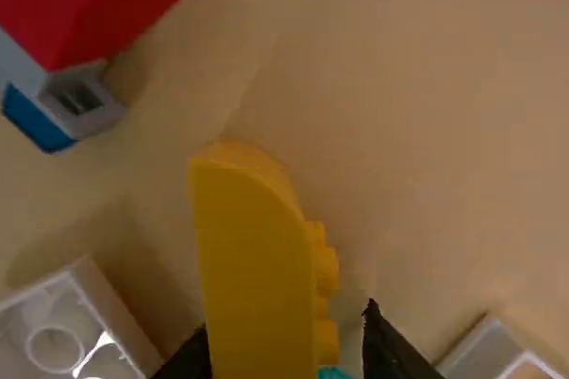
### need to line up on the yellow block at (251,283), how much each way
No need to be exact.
1 cm to the left; 3 cm up.

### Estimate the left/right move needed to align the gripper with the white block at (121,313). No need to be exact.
4 cm to the left.

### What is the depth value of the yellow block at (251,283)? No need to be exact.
7 cm.

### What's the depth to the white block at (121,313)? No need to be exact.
9 cm.

